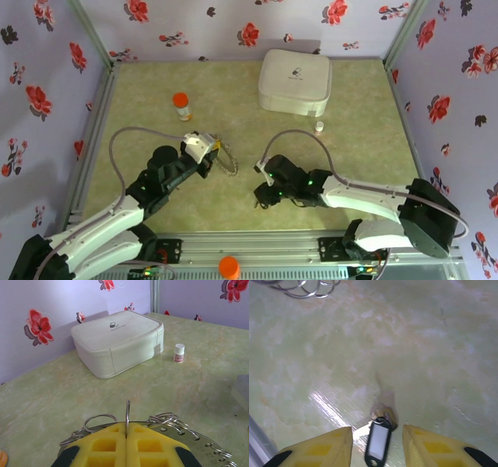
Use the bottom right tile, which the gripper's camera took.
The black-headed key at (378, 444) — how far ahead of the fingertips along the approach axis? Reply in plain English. The forward distance from the fingertips along the gripper's axis to the black-headed key at (378, 444) is 33 millimeters.
